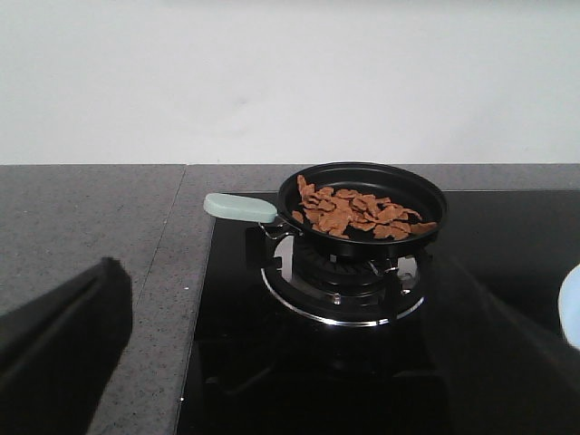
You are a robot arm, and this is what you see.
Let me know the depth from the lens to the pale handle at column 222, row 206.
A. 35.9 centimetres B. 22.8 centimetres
A. 35.9 centimetres
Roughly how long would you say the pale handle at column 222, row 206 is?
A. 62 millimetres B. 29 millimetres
A. 62 millimetres
